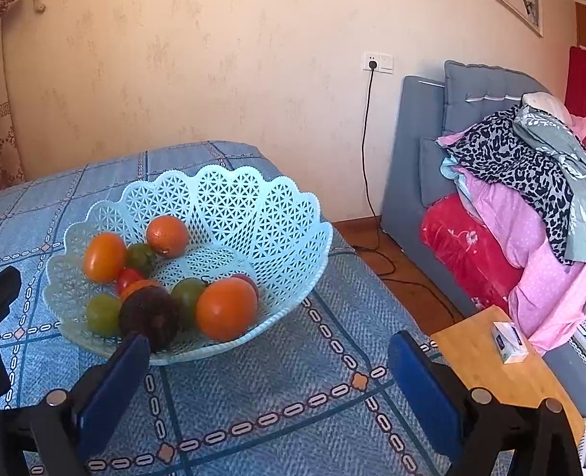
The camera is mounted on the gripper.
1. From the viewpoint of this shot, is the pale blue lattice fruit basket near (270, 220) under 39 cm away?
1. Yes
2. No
1. Yes
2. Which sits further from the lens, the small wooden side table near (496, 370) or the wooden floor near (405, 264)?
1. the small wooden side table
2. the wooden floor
2. the wooden floor
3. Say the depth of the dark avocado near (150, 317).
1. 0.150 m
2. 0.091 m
1. 0.150 m
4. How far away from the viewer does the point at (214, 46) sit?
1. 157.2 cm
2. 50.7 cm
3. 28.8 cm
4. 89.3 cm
4. 89.3 cm
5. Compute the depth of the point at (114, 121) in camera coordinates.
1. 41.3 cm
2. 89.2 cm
2. 89.2 cm
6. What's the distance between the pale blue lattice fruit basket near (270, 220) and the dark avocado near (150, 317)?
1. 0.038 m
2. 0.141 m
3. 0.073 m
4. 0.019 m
2. 0.141 m
